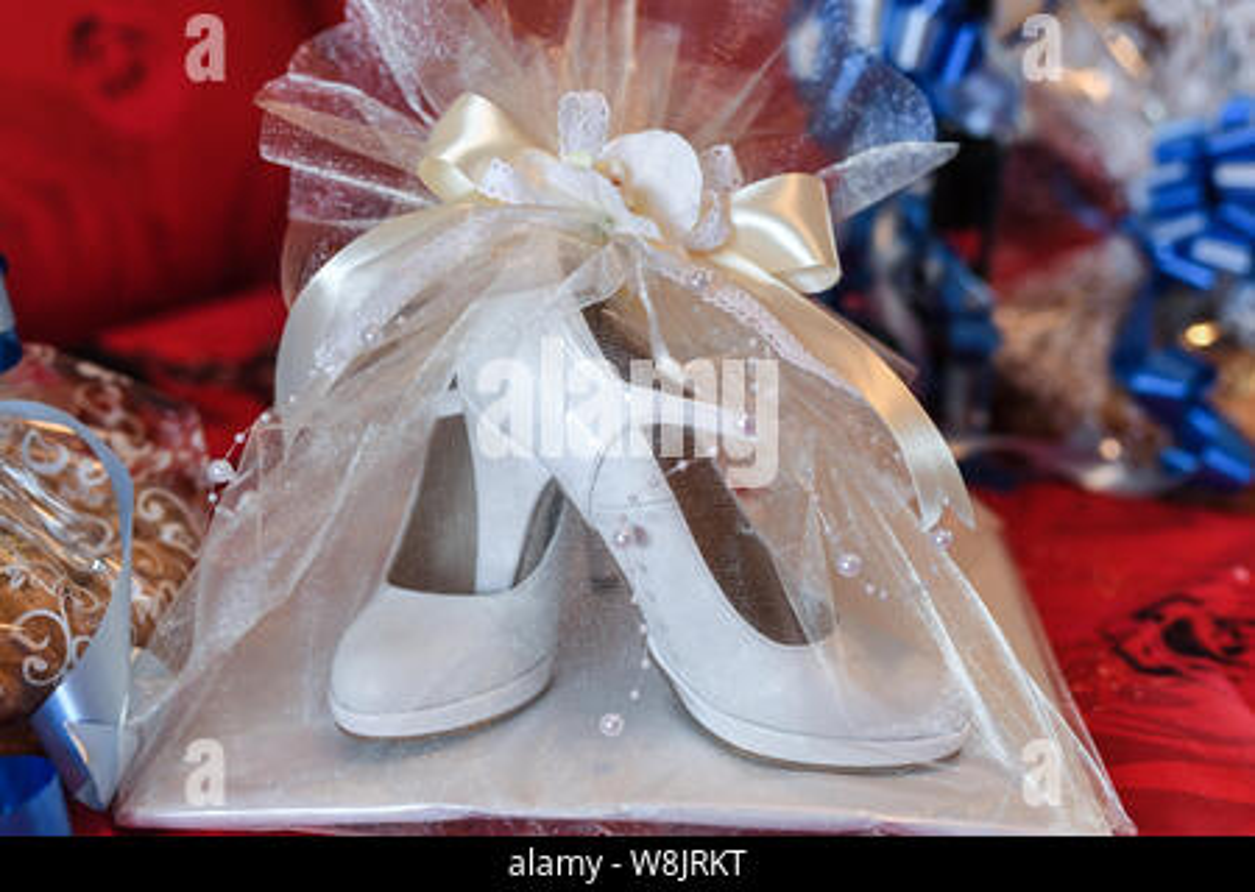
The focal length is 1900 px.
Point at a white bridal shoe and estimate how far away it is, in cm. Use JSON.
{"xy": [718, 570], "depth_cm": 66.8}
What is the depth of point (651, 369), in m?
0.662
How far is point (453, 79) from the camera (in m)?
0.698
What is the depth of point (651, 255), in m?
0.662
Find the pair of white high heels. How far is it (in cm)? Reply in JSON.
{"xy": [665, 553], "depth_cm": 66.3}
